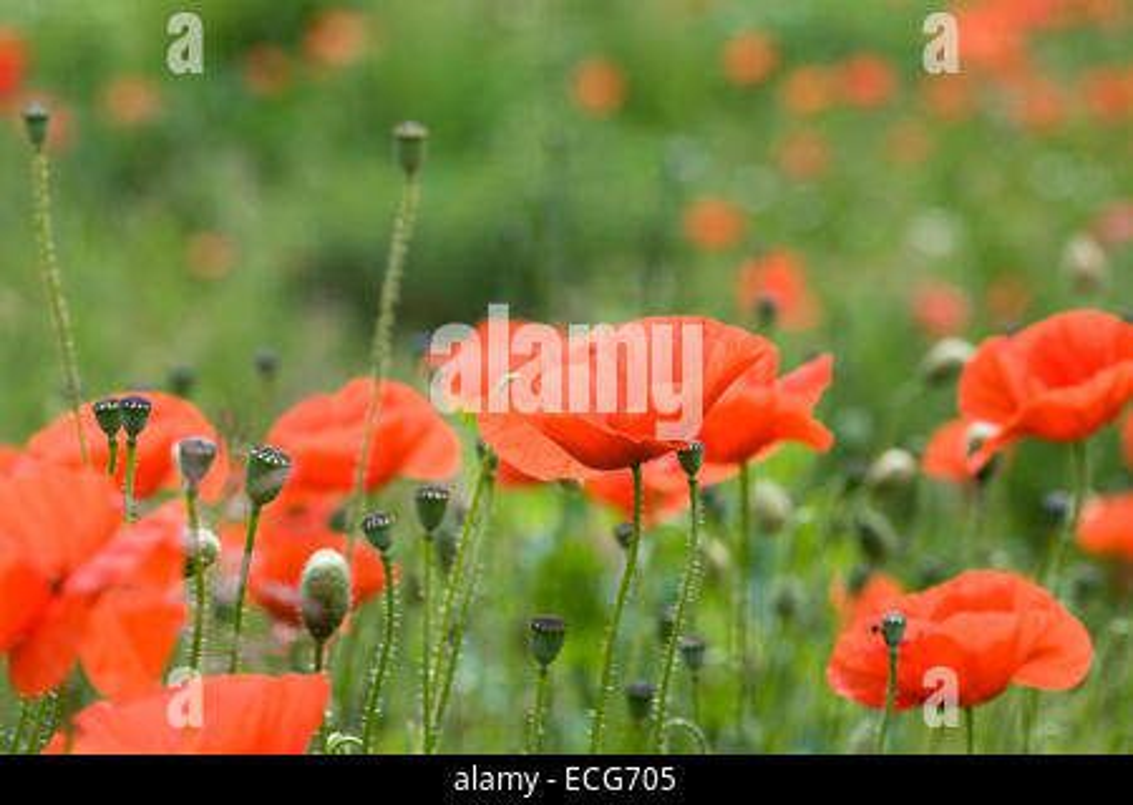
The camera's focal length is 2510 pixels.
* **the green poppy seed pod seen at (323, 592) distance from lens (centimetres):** 55.6
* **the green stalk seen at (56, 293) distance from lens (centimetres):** 59.4
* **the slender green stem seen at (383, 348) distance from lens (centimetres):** 62.2
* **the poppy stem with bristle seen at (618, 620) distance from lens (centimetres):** 57.8
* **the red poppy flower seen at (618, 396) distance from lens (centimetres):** 54.4
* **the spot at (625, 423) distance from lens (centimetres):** 54.4
